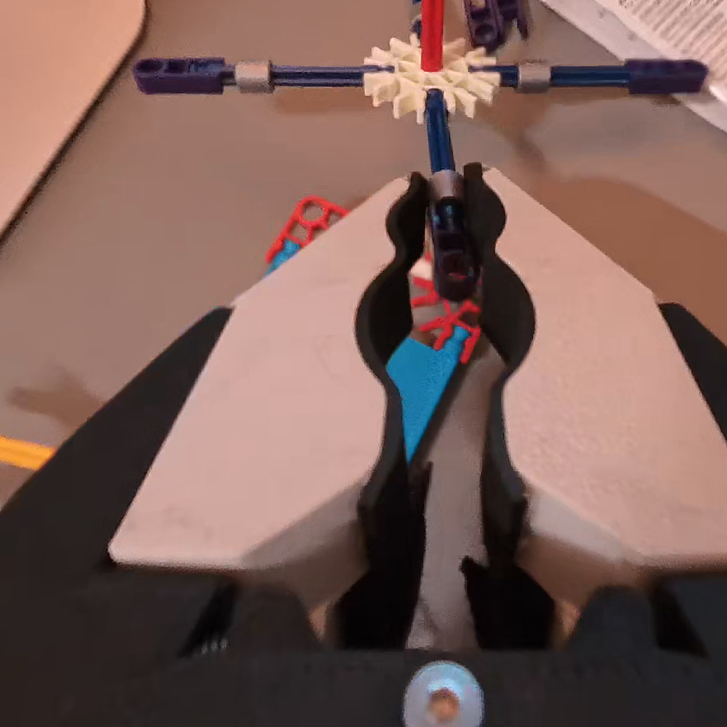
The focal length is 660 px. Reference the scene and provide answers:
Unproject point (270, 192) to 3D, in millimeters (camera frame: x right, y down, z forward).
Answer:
(-29, -57, 216)

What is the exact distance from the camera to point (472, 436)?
19.0 cm

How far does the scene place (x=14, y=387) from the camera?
223 mm

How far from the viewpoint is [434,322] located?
0.19 m

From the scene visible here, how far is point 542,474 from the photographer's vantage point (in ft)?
0.24

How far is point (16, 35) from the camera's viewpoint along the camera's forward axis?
0.806ft

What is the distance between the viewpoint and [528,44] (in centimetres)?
20.6

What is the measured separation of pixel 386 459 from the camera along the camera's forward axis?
76 millimetres

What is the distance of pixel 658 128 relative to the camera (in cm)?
19.1

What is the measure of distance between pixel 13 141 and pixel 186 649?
226 mm

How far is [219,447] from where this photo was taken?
0.08 m

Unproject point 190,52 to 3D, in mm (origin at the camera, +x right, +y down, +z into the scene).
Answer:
(-62, -113, 233)

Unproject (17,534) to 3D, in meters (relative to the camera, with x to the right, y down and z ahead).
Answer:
(-0.033, 0.016, 0.074)
